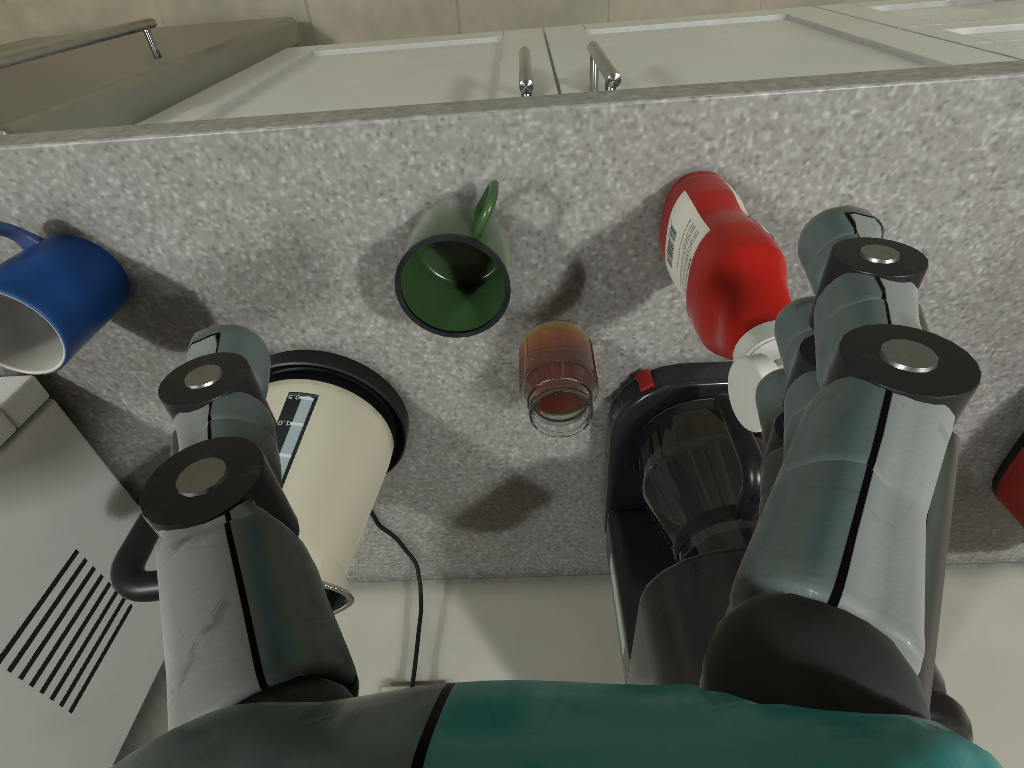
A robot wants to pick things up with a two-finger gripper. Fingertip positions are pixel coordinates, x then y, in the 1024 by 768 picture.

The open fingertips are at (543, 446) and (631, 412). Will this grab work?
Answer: No

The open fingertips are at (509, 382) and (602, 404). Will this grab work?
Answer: Yes

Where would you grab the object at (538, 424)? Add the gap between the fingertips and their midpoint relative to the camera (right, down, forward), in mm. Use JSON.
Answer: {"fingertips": [[516, 369], [599, 405]], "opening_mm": 85, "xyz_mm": [41, 4, 477]}

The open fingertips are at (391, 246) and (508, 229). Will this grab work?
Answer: Yes

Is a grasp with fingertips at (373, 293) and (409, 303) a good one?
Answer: No

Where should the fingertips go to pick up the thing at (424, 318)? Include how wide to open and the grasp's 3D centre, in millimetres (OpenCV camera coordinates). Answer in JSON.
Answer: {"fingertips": [[393, 253], [510, 238]], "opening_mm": 90, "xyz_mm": [-45, -103, 411]}

